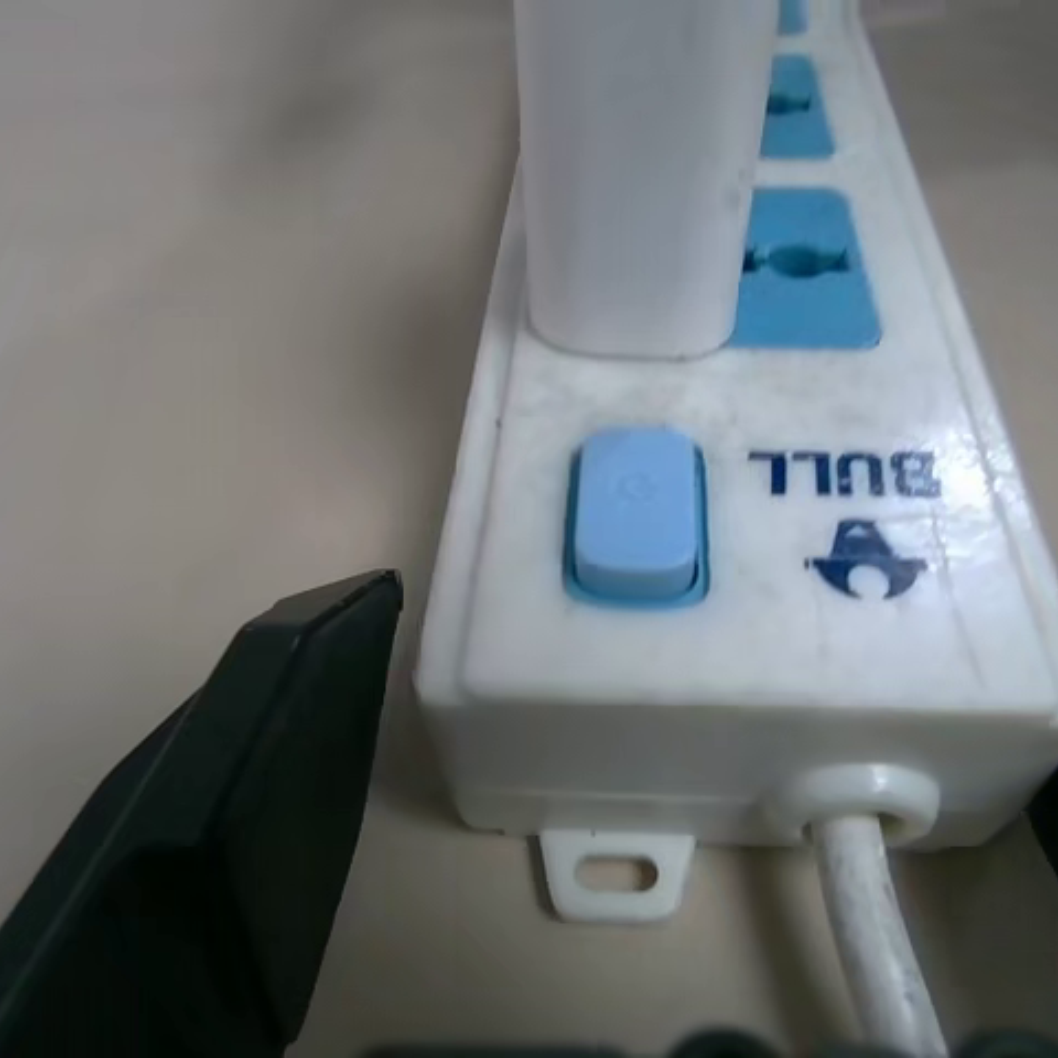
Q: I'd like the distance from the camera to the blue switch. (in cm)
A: Around 7.9 cm.
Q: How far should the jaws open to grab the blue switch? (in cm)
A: Around 1.3 cm.
